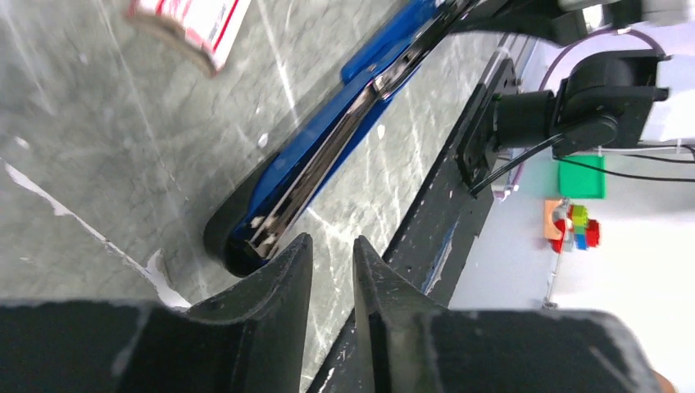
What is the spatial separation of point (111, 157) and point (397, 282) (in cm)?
11.9

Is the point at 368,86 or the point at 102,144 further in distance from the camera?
the point at 368,86

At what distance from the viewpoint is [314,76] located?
214mm

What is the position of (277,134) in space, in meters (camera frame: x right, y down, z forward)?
(-0.038, -0.035, 0.196)

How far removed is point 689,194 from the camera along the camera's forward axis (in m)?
0.861

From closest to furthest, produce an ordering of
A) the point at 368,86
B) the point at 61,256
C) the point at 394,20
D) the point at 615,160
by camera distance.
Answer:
the point at 61,256, the point at 368,86, the point at 394,20, the point at 615,160

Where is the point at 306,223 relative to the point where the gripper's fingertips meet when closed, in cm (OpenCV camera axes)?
(-1.8, -0.3, 6.5)

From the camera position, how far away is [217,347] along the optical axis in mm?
49

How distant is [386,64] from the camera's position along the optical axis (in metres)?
0.230

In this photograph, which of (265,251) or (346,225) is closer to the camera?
(265,251)

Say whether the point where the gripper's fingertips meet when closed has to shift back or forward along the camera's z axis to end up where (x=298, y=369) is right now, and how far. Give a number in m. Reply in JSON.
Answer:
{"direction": "back", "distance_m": 0.025}

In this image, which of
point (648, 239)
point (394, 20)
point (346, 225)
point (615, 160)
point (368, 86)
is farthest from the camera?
point (648, 239)

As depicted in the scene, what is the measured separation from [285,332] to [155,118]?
0.107m

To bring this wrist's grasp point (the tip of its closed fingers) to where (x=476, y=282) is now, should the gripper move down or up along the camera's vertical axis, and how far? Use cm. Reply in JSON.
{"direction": "down", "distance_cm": 8.1}

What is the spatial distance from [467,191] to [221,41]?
0.301 m

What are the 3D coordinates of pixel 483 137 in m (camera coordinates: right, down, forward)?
(0.150, -0.068, 0.388)

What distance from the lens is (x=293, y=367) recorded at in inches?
4.43

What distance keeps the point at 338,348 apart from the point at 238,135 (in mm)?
157

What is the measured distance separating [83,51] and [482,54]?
15.58 inches

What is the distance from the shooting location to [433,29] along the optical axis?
26.6cm

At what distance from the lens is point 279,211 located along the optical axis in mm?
157

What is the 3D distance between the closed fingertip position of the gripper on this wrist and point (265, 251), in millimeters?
29

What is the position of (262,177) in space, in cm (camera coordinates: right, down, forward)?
(-4.3, -1.1, 18.0)

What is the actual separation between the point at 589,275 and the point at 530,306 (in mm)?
561

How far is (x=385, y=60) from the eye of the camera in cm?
23.3

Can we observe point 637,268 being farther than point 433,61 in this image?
Yes

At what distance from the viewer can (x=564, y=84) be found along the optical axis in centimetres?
36.6
